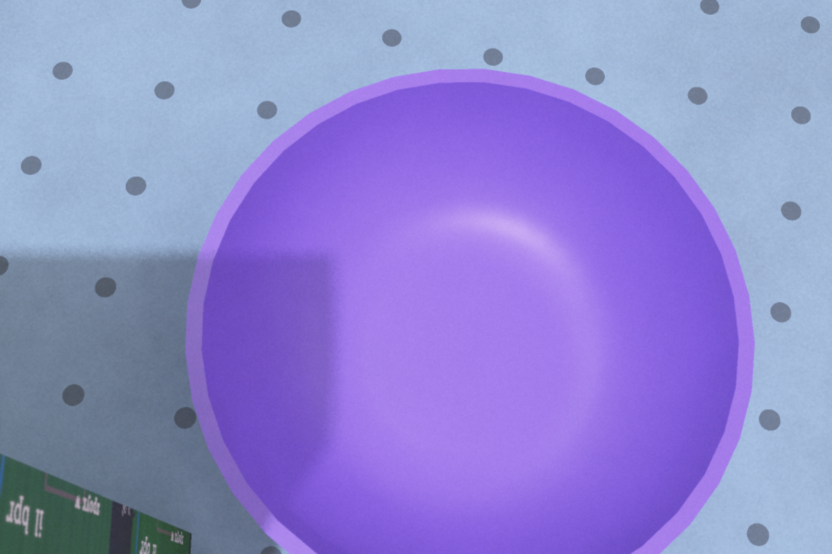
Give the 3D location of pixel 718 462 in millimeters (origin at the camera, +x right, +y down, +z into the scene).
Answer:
(55, 34, 198)

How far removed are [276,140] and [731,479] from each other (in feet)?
0.38

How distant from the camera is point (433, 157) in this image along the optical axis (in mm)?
233

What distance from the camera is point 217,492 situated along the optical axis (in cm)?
22.5

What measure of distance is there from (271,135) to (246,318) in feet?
0.17

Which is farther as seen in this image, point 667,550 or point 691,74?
point 691,74

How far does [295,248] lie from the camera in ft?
0.74

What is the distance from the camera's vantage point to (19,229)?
241mm

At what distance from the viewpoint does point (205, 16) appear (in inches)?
10.14

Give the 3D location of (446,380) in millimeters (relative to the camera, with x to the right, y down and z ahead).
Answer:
(6, 22, 229)

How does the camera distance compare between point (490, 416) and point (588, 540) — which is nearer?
point (588, 540)

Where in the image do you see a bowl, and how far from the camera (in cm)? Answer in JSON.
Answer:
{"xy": [469, 327], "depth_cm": 23.2}

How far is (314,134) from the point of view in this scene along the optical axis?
21.8 centimetres

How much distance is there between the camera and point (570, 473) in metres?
0.22

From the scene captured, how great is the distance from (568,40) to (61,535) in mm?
172

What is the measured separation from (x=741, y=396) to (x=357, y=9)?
0.13 m

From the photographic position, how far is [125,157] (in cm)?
24.6
